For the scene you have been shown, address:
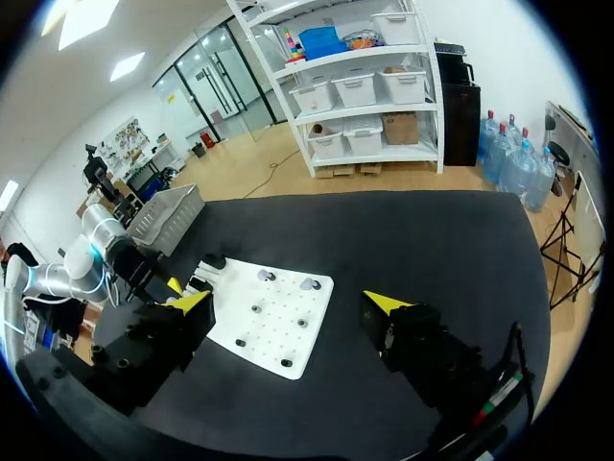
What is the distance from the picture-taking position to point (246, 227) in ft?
1.498

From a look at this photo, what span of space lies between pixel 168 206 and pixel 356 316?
2.656 feet

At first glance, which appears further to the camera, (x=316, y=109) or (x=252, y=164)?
(x=252, y=164)

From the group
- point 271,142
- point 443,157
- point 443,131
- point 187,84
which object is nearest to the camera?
point 443,131

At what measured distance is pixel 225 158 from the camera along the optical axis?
10.202 feet

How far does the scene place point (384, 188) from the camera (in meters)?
1.422

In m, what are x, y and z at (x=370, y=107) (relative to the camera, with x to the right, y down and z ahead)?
(0.522, -0.801, 1.153)

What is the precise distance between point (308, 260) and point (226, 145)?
393.5 centimetres

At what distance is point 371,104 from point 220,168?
2439mm

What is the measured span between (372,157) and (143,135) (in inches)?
175.89

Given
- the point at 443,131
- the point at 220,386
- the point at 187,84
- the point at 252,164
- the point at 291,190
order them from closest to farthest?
the point at 220,386
the point at 443,131
the point at 291,190
the point at 252,164
the point at 187,84

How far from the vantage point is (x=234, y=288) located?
0.339m

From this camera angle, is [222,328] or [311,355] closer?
[311,355]

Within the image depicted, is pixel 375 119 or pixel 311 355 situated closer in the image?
pixel 311 355

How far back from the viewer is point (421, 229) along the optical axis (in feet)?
0.934

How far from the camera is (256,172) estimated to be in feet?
7.649

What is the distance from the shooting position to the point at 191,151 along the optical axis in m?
4.255

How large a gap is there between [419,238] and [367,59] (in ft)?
5.653

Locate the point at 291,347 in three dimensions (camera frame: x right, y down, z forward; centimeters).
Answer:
(-0.5, 16.5, 23.7)

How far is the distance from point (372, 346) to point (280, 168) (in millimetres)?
2127

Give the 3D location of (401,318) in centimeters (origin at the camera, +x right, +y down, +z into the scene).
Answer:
(4.2, 3.7, 6.5)

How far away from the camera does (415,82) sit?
0.847m

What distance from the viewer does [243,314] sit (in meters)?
0.296
